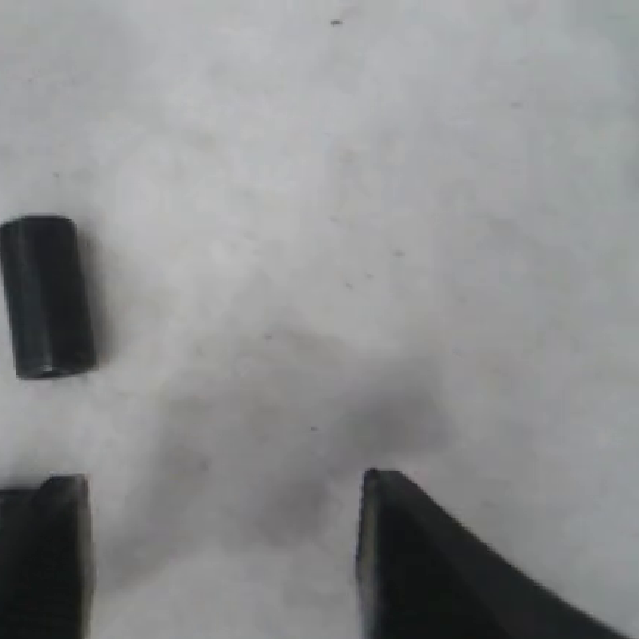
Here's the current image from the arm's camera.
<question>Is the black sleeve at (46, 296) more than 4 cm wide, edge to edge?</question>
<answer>Nope</answer>
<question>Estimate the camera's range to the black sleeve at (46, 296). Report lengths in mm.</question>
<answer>134</answer>
